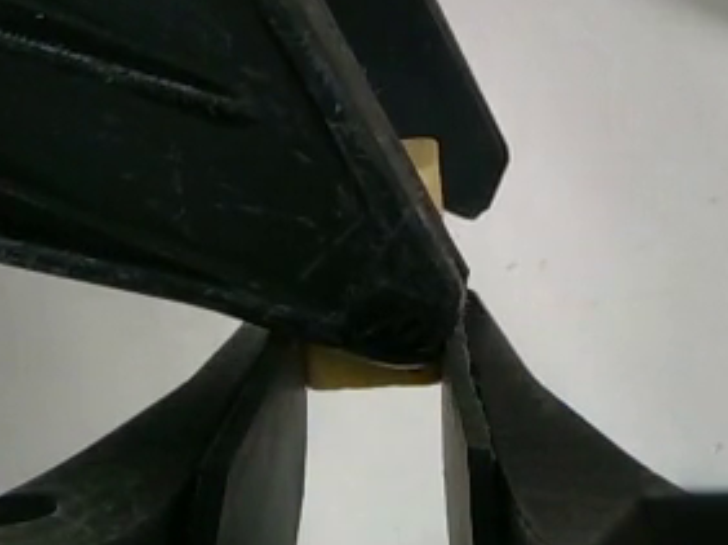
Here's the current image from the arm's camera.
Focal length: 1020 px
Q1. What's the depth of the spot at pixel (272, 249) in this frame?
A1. 0.117m

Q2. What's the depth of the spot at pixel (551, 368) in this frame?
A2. 0.370m

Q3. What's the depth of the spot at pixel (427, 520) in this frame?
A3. 0.360m

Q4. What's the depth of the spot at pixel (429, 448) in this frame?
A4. 0.369m

